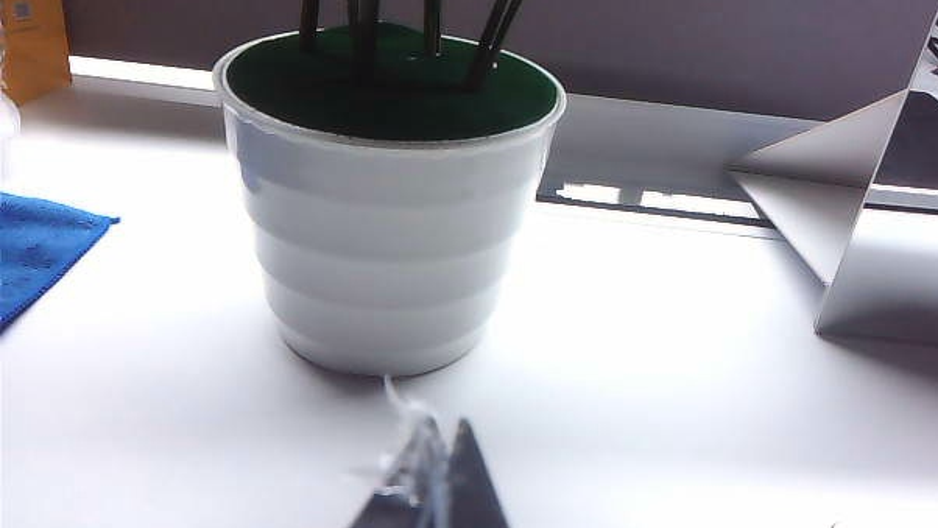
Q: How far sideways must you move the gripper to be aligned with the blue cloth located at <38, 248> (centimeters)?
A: I'd say 25.6 centimeters to the left.
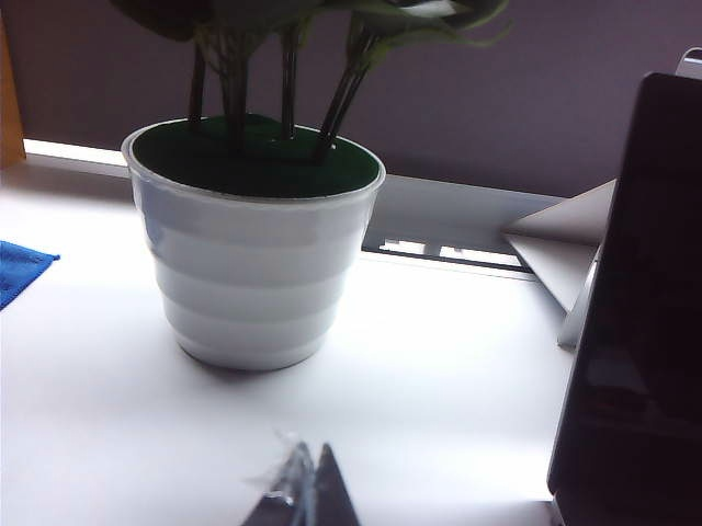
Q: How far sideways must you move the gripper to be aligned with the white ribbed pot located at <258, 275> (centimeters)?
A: I'd say 5.0 centimeters to the left.
